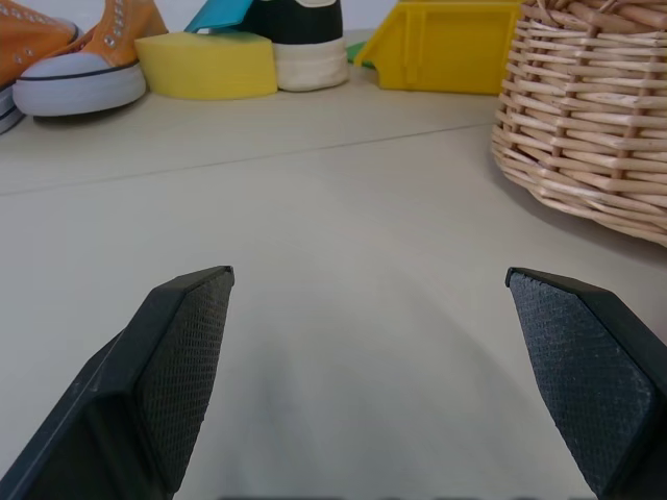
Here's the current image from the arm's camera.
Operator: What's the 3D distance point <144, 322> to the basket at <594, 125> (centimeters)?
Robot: ~20.3 cm
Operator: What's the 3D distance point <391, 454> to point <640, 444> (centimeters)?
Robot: ~7.7 cm
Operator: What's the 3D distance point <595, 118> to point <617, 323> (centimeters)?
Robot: ~15.3 cm
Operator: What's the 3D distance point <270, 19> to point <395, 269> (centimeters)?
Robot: ~30.7 cm
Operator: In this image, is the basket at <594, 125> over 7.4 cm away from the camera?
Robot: yep
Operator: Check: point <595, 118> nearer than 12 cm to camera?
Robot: nope
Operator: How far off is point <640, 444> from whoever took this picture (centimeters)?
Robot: ~5.9 cm
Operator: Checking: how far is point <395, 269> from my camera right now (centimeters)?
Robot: ~19.2 cm
